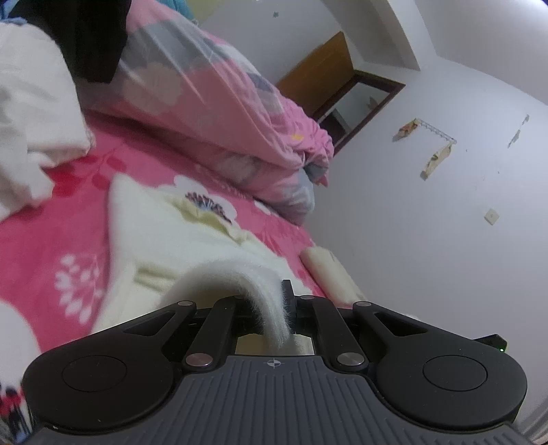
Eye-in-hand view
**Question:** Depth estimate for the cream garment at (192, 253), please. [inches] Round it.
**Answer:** Its depth is about 15 inches.

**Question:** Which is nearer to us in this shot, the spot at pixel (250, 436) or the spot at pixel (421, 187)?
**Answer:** The spot at pixel (250, 436) is the nearer one.

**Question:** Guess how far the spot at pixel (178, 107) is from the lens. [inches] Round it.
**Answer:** Maybe 19 inches.

